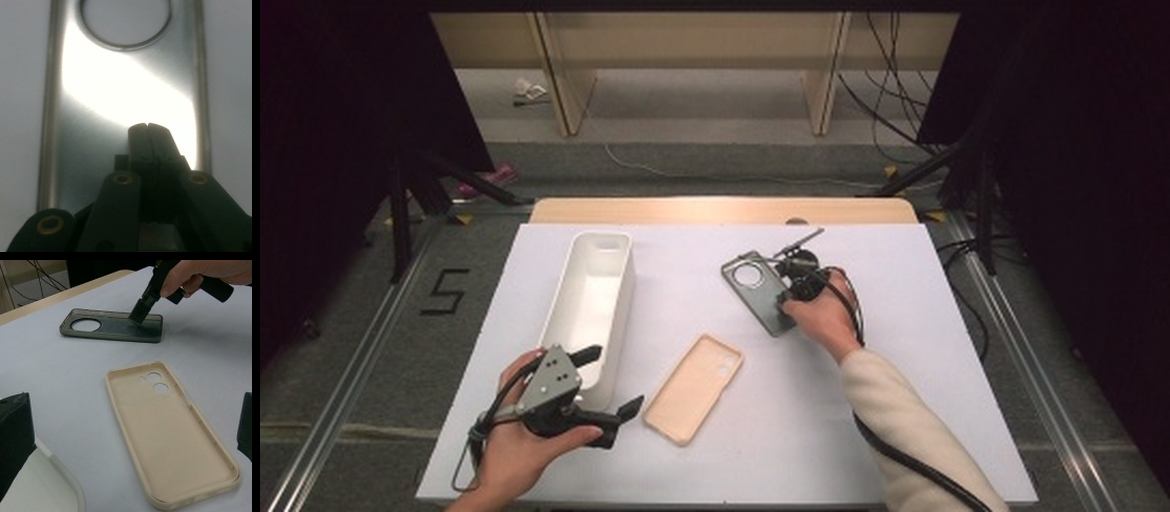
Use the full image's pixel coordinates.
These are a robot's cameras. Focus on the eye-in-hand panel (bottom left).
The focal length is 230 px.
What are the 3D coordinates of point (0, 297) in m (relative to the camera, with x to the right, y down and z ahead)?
(-0.897, -0.634, 1.584)

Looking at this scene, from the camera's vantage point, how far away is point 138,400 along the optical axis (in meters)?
0.266

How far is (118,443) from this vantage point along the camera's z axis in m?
0.223

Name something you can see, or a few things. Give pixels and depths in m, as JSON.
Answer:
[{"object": "dark case", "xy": [110, 325], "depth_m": 0.384}, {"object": "beige phone case", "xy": [170, 433], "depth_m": 0.231}]

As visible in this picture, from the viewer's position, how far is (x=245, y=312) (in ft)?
1.390

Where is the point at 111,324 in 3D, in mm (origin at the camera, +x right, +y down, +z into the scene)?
(-25, -105, 389)

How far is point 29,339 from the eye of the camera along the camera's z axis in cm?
37.1

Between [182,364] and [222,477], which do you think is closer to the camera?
[222,477]

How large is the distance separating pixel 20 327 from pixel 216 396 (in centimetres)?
34.2

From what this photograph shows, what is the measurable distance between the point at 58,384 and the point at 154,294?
182mm

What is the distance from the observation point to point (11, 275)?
148.8 centimetres

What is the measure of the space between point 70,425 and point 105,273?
1.409 metres

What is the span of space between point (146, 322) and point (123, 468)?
10.36 inches

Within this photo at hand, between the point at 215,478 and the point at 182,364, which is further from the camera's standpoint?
the point at 182,364

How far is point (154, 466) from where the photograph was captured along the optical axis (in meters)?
0.204

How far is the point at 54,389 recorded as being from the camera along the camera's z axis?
28.0 centimetres

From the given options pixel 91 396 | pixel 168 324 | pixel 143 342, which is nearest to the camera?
pixel 91 396

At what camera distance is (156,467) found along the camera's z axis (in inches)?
8.02
